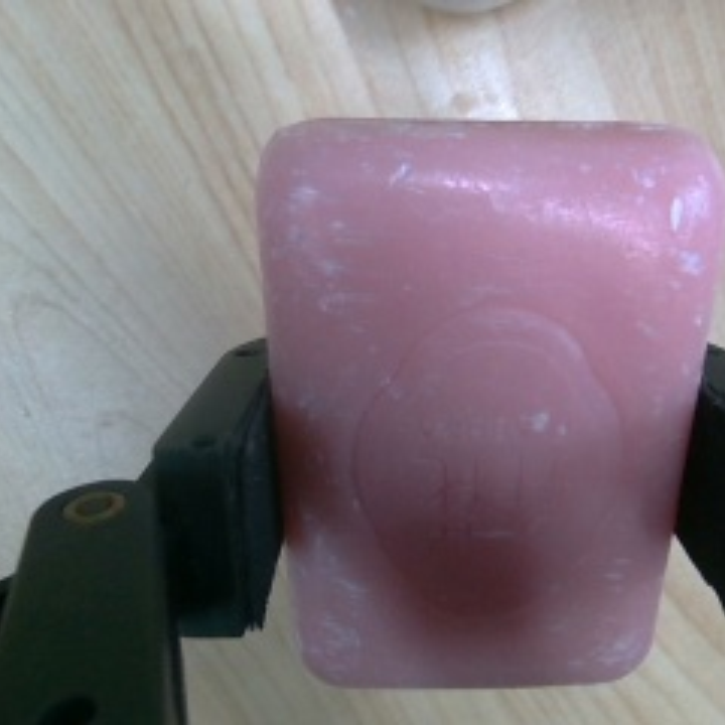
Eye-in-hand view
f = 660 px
(1) Determine whether the pink soap bar is wider than 20 millimetres. (Y/N)
Solution: Y
(2) Work out how far the pink soap bar is from the camera's viewpoint. No need to be exact. Don't use digits.
Solution: sixty-three millimetres
